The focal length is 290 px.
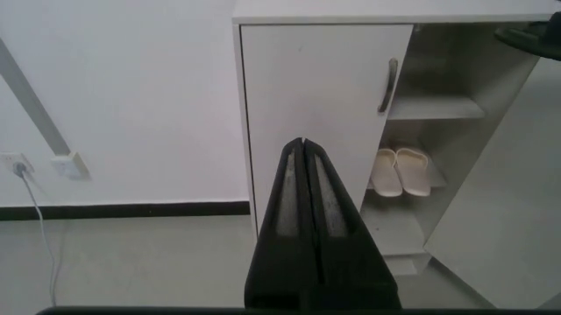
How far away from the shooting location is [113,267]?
969 mm

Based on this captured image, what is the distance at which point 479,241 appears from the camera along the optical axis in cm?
69.6

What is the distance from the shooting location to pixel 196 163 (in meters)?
0.95

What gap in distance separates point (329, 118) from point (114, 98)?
23.98 inches

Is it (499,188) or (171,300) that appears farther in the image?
(171,300)

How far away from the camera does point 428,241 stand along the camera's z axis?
32.66 inches

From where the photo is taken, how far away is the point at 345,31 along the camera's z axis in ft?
1.35

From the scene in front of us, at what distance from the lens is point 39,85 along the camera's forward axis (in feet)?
2.45

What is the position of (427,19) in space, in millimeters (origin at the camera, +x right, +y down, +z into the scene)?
(208, -199, 402)

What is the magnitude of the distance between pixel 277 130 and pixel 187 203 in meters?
0.68

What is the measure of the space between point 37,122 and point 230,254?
2.283ft

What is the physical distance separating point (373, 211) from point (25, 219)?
4.234 feet

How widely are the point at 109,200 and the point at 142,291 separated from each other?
1.176ft

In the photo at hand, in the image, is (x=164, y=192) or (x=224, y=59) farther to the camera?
(x=164, y=192)

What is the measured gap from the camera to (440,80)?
2.417ft

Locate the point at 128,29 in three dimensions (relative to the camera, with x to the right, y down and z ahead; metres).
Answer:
(-0.353, -0.308, 0.668)

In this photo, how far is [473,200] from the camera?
67.2 centimetres

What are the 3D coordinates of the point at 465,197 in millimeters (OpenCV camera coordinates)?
(442, 87, 682)

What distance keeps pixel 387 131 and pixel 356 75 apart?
18.40 inches

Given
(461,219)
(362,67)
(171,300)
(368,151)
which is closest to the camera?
(362,67)

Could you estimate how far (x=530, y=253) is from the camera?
61.2 centimetres

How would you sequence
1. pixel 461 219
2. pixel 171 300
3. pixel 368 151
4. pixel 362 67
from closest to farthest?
pixel 362 67, pixel 368 151, pixel 461 219, pixel 171 300
